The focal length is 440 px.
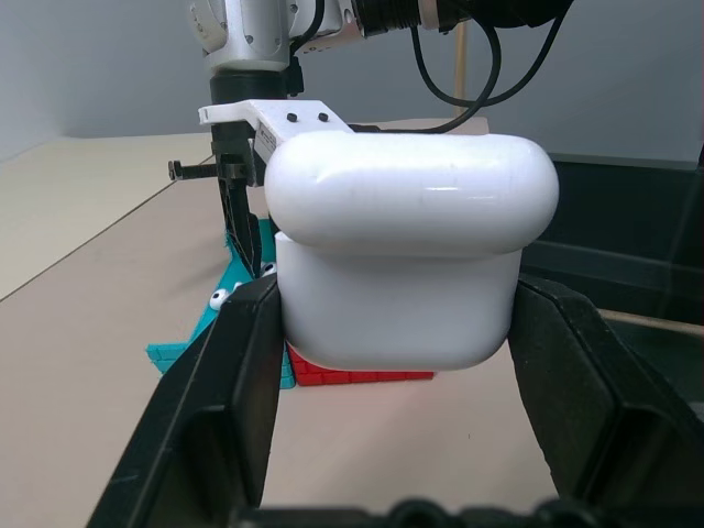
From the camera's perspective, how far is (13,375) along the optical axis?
0.822 ft

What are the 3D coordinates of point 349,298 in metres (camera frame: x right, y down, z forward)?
(0.000, 0.006, 0.086)

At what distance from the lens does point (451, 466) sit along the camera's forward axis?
177 mm

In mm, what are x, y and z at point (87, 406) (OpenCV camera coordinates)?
(-139, 74, 225)

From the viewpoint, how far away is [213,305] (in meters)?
0.28

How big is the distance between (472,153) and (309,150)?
0.03 m

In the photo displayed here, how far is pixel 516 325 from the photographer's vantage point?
0.295 ft

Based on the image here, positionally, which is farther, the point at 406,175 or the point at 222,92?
the point at 222,92

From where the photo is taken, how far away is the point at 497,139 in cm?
7.5

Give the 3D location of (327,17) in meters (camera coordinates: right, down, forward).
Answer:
(-0.015, -0.164, 0.279)

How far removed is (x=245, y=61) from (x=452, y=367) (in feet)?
0.75

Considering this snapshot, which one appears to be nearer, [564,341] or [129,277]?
[564,341]

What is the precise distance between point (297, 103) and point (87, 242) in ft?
0.94

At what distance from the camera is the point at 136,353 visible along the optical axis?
0.26 meters

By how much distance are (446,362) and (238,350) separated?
0.144 feet

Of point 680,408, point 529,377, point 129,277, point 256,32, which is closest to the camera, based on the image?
point 680,408

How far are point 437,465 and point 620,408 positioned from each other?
0.14 m

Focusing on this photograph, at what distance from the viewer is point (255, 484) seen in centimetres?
6.9

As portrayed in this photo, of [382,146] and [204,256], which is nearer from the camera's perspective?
[382,146]

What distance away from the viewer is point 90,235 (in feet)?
1.37

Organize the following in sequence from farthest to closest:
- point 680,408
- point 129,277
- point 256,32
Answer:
point 129,277 → point 256,32 → point 680,408

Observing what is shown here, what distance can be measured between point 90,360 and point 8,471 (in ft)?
0.24

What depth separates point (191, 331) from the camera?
27.1cm
